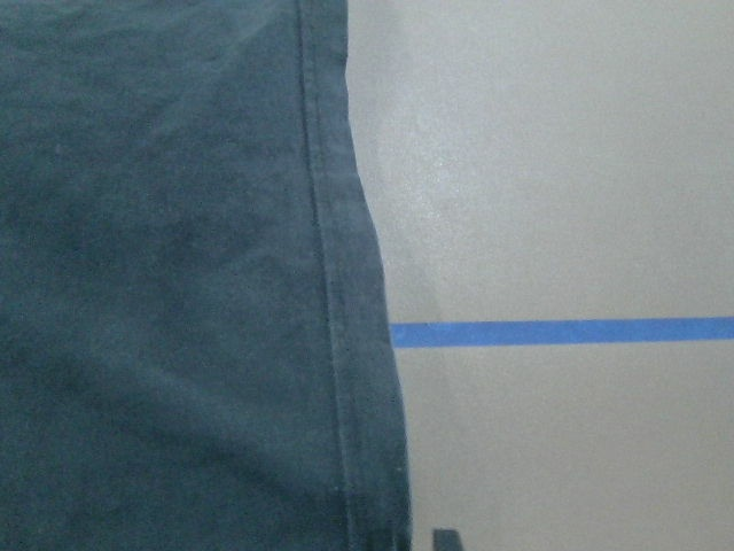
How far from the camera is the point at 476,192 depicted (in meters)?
0.237

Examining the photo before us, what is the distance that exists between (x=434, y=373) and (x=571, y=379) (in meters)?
0.055

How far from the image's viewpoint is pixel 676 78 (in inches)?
11.04

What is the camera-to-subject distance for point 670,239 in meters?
0.241

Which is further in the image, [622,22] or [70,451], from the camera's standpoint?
[622,22]

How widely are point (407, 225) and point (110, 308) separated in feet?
0.389

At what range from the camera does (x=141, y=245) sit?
0.609 feet

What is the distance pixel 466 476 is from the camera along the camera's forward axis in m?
0.190

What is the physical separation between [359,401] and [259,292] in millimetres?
50

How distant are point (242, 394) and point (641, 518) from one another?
0.150 m

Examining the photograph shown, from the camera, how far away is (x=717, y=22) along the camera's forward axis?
0.302m

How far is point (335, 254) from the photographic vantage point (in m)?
0.192

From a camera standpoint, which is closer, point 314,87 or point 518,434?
point 518,434

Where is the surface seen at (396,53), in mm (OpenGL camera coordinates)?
(14, 109, -264)

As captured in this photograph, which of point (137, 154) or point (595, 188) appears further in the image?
point (595, 188)

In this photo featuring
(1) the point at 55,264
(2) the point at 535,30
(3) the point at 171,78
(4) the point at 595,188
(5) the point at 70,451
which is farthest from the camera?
(2) the point at 535,30

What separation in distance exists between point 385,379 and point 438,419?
3.4cm

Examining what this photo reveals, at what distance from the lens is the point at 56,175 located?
192 mm

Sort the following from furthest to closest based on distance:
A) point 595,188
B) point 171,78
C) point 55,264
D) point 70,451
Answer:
1. point 595,188
2. point 171,78
3. point 55,264
4. point 70,451

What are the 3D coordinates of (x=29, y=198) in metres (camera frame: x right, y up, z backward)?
(-0.121, 0.027, -0.188)

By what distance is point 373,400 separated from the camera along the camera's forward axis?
174 millimetres

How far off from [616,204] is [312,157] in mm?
142

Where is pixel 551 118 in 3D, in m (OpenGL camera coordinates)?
(0.089, 0.076, -0.259)
